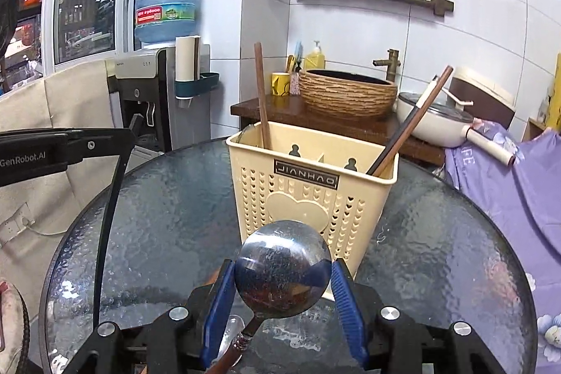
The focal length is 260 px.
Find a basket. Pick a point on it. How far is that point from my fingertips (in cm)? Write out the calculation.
Where the fingertips would meet: pixel (284, 269), depth: about 12.9 cm
Basket: pixel (311, 188), depth: about 19.8 cm
Ahead = object depth - fingertip depth = 19.8 - 12.9 = 6.9 cm
Right of the fingertips: about 2.1 cm
Down from the fingertips: about -4.5 cm
Distance = sqrt(ahead^2 + right^2 + down^2) = sqrt(6.9^2 + 2.1^2 + (-4.5)^2) = 8.5 cm
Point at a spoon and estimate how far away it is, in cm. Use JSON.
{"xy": [284, 261], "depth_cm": 11.9}
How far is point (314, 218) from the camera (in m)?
0.212
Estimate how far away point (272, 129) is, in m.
0.260
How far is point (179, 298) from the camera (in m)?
0.250
